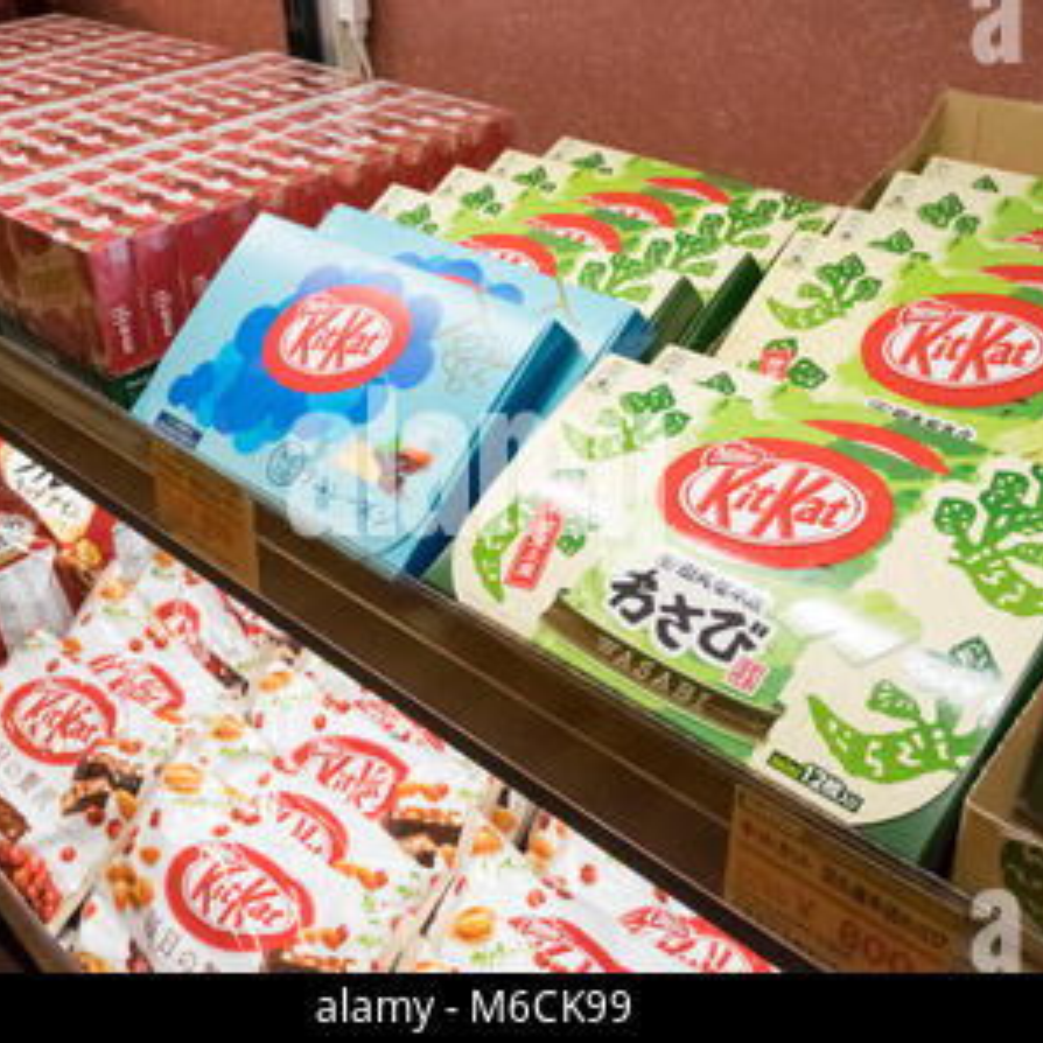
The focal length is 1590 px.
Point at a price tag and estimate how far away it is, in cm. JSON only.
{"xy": [834, 897], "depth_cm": 52.7}
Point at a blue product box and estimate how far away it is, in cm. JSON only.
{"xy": [355, 390], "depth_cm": 69.6}
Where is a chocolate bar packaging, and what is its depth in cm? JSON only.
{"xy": [789, 586], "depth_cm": 58.8}
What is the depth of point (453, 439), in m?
0.667
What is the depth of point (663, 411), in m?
0.650
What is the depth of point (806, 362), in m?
0.697
